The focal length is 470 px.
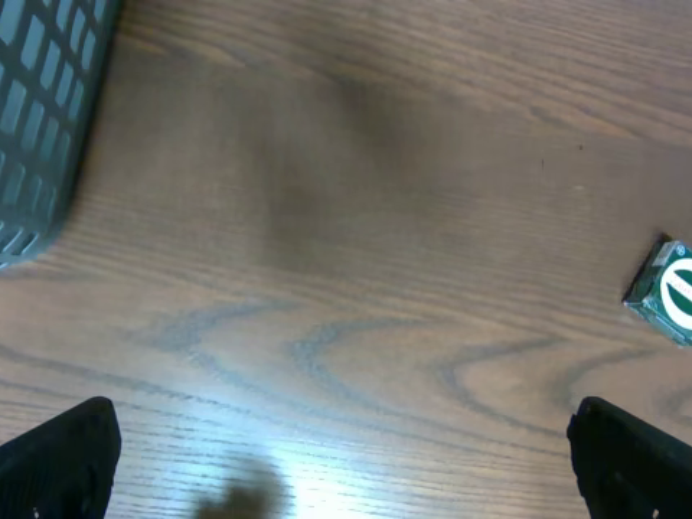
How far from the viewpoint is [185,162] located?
35.9 cm

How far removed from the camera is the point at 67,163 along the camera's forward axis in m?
0.310

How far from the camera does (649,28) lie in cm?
42.5

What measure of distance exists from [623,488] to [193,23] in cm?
41.2

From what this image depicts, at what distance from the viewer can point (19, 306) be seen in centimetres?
33.2

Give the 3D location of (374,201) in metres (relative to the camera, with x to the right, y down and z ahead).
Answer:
(0.022, -0.046, 0.373)

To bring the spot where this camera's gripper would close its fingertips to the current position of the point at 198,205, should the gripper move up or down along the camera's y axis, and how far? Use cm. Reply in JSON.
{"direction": "up", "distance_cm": 7.5}

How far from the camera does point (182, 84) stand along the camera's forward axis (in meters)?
0.367

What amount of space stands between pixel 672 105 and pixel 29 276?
54.9 cm

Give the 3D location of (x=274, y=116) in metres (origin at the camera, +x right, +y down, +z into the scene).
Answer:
(-0.057, -0.114, 0.373)

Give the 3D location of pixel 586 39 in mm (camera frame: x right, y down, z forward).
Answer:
(213, -196, 416)

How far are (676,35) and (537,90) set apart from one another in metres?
0.153

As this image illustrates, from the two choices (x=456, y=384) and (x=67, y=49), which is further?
(x=456, y=384)

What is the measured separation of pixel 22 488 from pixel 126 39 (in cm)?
38.3

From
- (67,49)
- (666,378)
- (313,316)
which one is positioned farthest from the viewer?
(666,378)

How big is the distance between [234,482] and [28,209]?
0.742 ft

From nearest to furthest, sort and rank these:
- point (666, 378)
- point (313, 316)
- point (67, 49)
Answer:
point (67, 49), point (313, 316), point (666, 378)

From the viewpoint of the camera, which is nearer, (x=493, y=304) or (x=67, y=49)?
(x=67, y=49)

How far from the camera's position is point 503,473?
1.170 feet

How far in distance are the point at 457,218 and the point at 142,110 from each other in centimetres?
26.3

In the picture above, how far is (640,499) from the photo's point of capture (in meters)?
0.071

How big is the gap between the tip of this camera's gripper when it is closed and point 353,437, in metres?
0.271

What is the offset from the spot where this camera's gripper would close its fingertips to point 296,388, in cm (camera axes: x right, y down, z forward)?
(-3.5, 6.2, 25.2)

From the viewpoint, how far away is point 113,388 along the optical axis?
332 mm

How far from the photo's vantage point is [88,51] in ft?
1.015

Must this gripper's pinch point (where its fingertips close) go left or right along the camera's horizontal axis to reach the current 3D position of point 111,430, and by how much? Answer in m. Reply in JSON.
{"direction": "left", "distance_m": 0.047}

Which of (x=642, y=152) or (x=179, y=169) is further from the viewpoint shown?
(x=642, y=152)
